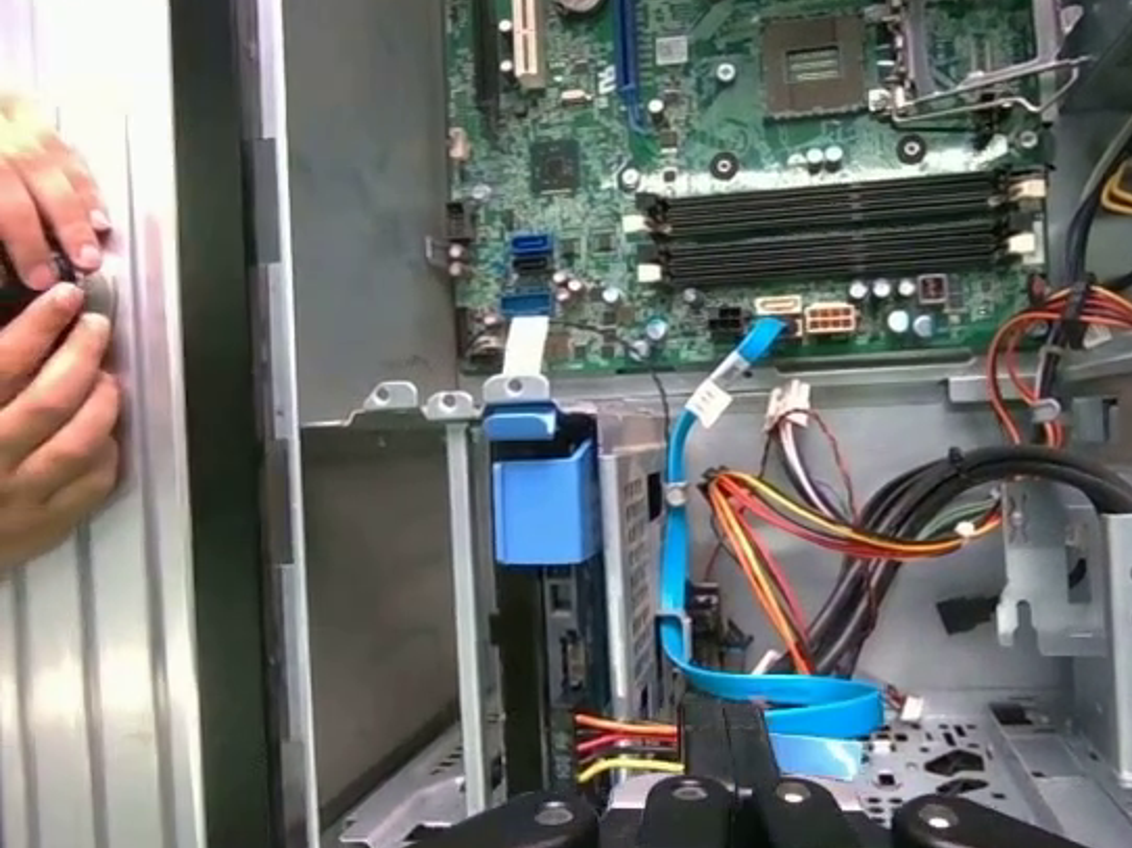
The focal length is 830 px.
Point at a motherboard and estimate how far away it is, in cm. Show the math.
Pixel: (732, 113)
Edges: (450, 139), (1047, 139)
Span in the image = 1047 − 450 = 597 px
Actual span ≈ 24.6 cm
Distance = focal length × actual span / span in the image = 830 × 24.6 / 597 = 34.2 cm
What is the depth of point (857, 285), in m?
0.324
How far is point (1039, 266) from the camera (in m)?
0.322
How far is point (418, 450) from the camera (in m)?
0.328
